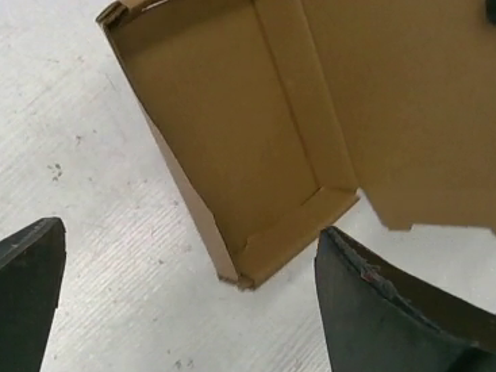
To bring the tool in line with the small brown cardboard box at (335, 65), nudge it right.
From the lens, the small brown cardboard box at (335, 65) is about 9.4 inches away.
